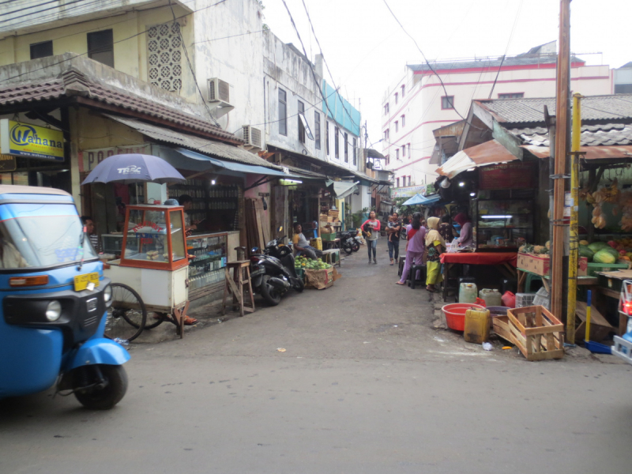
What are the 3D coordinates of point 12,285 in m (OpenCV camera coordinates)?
(-2.40, 0.38, 3.21)

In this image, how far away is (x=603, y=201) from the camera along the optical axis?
6.47 metres

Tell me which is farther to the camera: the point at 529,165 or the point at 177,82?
the point at 177,82

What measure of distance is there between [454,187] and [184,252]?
8.22 m

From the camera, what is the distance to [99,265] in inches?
155

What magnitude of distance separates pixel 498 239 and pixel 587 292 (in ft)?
9.11

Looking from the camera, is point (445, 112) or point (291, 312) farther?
point (445, 112)

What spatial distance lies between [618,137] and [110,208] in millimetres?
9090

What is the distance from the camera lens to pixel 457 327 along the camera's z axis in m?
6.35

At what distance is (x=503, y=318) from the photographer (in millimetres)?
5996

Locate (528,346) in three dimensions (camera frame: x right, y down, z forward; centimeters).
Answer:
(268, 138, 511)

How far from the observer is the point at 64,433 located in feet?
10.6

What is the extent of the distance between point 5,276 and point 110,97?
510 cm

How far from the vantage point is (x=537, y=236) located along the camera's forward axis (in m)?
8.21

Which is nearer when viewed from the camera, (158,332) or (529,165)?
(158,332)

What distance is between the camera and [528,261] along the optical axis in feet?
22.7

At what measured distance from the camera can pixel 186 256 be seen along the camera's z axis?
6422 mm

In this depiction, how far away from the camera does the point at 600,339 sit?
18.1 ft

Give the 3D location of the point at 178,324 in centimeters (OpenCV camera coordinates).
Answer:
(-210, 133, 619)

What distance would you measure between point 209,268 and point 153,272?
2.59 meters

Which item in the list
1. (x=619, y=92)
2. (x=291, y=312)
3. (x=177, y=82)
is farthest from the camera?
(x=619, y=92)

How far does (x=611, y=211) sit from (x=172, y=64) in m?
10.4

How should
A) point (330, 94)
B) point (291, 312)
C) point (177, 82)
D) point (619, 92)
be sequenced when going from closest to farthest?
point (291, 312) < point (177, 82) < point (330, 94) < point (619, 92)
